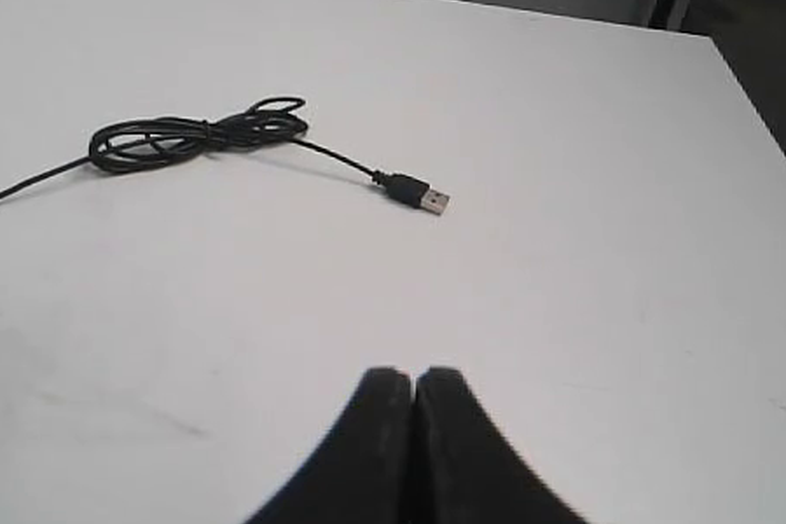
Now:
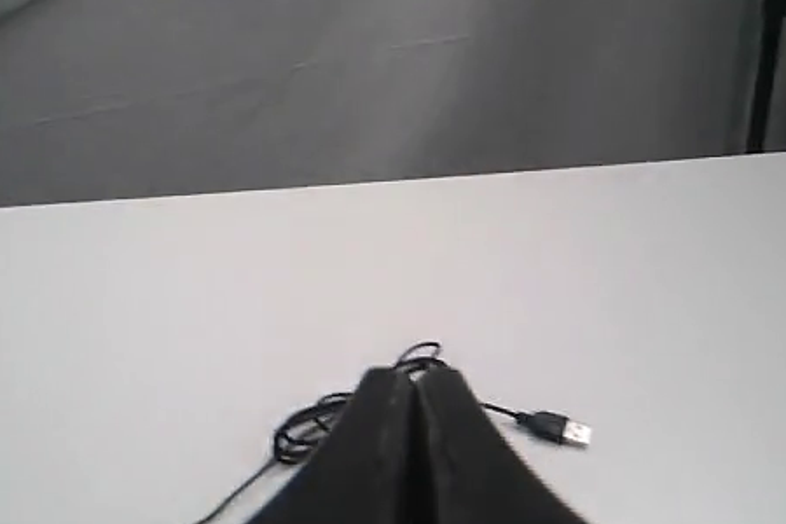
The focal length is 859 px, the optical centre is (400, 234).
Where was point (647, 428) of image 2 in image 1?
[507, 212]
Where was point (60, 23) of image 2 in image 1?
out of view
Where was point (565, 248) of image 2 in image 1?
[452, 57]
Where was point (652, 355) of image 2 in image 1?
[524, 157]
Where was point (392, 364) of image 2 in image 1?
[246, 111]
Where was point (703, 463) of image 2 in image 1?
[558, 249]
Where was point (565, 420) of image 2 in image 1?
[425, 186]
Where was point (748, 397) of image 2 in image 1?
[612, 206]
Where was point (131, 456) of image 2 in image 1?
out of view
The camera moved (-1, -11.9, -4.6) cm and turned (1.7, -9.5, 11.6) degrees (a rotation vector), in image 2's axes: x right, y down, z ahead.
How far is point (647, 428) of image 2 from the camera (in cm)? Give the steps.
Match in image 1: (507, 212)
Lens distortion: small
Corrected for the turn = (507, 212) rotated by (-1.7, 9.5, -11.6) degrees = (651, 201)
Disparity in y = 201 − 428 = -227 px
Pixels from centre = 201 − 234 = -33 px
Depth = (focal length × move down − pixels from centre × move ahead) ÷ disparity = (859 × (-11.9) − (-33) × (-4.6)) ÷ (-227) = (-10222.1 − 151.8) ÷ (-227) = -10373.9 ÷ (-227) = 45.7 cm
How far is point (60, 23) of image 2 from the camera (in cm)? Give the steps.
Match in image 1: out of view, so can't triangulate
Estimated depth ≈ 99.8 cm
